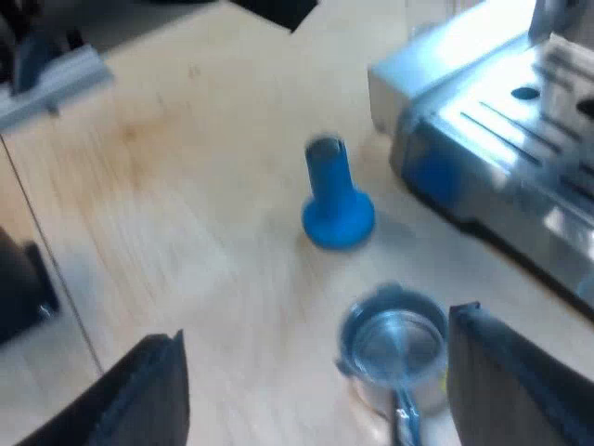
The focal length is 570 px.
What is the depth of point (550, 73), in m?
0.370
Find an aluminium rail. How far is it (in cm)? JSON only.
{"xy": [56, 79], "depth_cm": 54.8}
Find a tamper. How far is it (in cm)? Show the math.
Pixel: (336, 200)
Edges: (336, 251), (343, 141)
Apparent size = sqrt((343 - 336)**2 + (251 - 141)**2) = 110 px
True size ~ 7.4 cm
Depth = focal length * true size / apparent size = 570 * 7.4 / 110 = 38.3 cm
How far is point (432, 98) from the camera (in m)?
0.380
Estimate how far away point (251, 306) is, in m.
0.367
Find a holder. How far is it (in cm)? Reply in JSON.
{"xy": [394, 348], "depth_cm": 30.7}
